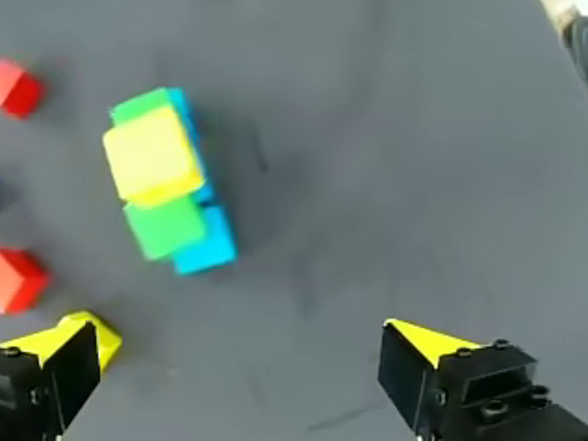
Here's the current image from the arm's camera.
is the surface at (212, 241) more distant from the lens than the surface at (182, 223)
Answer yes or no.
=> yes
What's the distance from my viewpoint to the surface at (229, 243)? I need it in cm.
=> 20.2
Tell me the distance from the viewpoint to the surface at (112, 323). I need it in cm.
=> 22.0
